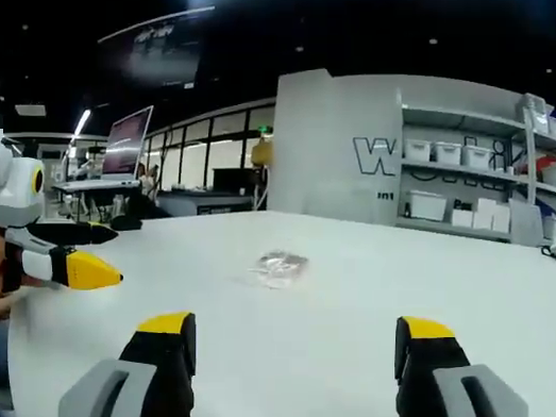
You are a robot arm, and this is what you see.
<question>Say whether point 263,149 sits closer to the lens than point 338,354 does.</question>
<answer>no</answer>
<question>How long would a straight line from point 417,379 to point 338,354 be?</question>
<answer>The distance is about 0.12 metres.</answer>
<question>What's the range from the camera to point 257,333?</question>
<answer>Roughly 0.18 metres.</answer>
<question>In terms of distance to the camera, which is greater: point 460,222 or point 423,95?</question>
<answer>Point 423,95 is deeper.</answer>
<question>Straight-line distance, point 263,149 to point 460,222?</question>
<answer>My estimate is 2.38 metres.</answer>
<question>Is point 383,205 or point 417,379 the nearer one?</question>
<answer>That's point 417,379.</answer>
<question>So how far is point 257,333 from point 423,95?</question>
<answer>Estimated: 3.08 metres.</answer>
